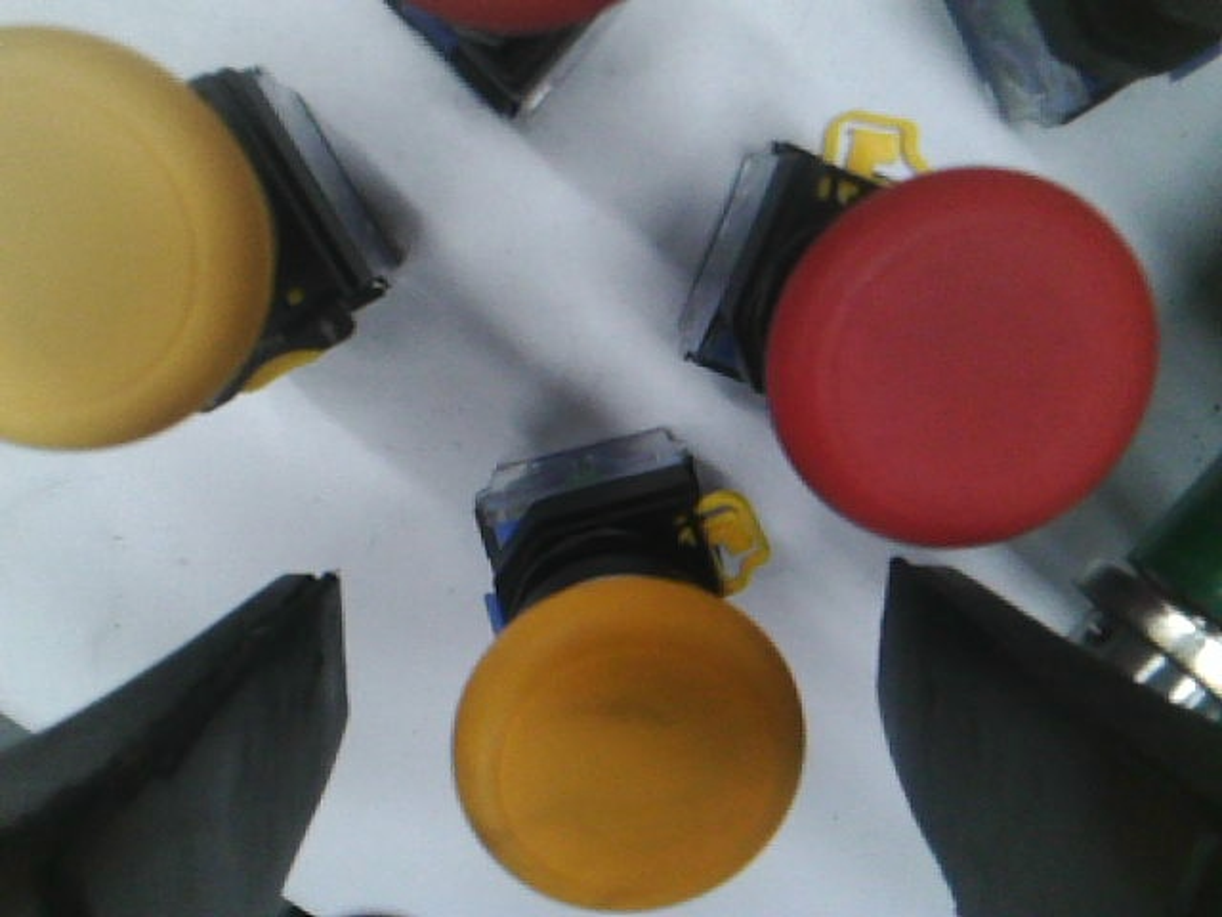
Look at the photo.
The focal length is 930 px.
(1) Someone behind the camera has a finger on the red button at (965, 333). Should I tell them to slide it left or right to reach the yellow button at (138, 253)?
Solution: left
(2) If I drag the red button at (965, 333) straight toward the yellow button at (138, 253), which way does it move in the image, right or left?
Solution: left
